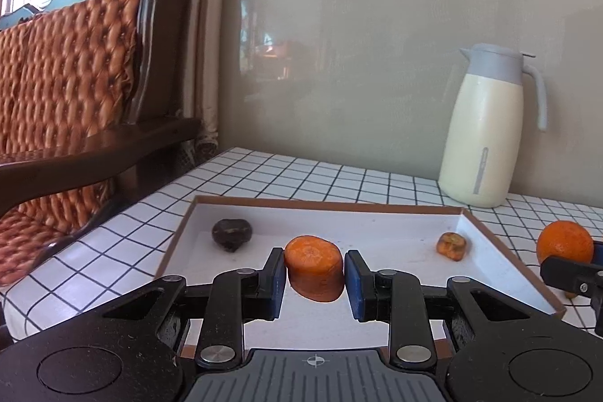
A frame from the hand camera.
Question: Is the dark chestnut farther from the camera or closer to it than the carrot chunk?
Answer: farther

Question: I'm trying to figure out the layout here. Is the white tray at x=513, y=262 on the left or the right of the dark chestnut in the photo?
Answer: right

Question: Looking at this image, is the dark chestnut narrow enough for a gripper whose fingers open to 0.94 inches? Return a boolean.
Answer: false

Question: Which way, closer to the camera or farther from it, must the carrot chunk be carried to arrive at the white tray at x=513, y=262?
Answer: farther

Question: I'm trying to figure out the layout here. Is the carrot chunk on the left or the right of the white tray at x=513, y=262 in the photo?
Answer: left

